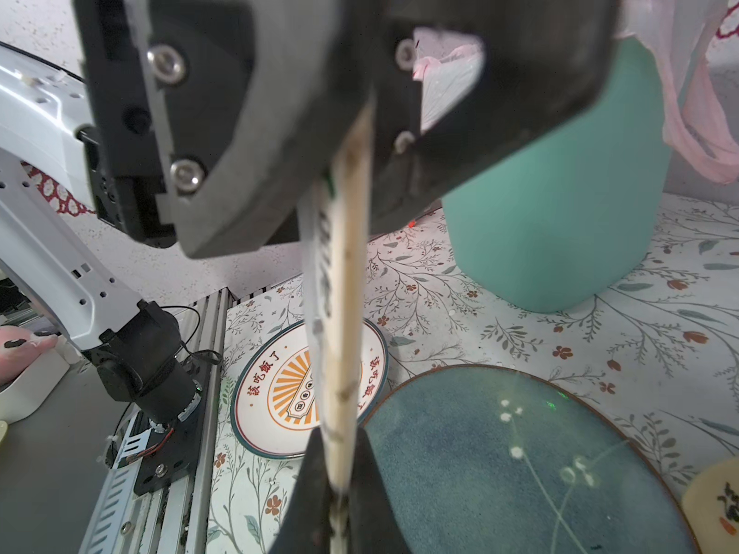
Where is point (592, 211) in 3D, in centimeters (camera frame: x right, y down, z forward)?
(20.8, -5.8, 31.5)

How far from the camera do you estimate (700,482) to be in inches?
8.72

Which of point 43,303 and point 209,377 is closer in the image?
point 43,303

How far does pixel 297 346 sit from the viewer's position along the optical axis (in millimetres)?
440

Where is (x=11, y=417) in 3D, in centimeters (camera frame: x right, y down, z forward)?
(-62.2, 22.7, 48.0)

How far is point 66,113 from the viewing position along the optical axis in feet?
0.585

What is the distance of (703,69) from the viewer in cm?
29.6

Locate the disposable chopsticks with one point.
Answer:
(347,288)

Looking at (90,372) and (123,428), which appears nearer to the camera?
(123,428)

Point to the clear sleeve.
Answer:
(313, 272)

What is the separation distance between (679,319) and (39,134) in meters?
0.555

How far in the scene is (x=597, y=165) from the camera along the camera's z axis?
28.9 cm

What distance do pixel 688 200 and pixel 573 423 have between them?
0.416 metres

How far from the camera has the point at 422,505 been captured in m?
0.249

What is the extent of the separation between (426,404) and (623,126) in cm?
27.7

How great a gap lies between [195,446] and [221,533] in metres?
0.106

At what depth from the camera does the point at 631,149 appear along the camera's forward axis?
290 millimetres

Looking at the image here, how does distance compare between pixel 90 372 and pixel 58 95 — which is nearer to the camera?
pixel 58 95

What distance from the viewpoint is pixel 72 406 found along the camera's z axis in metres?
0.479
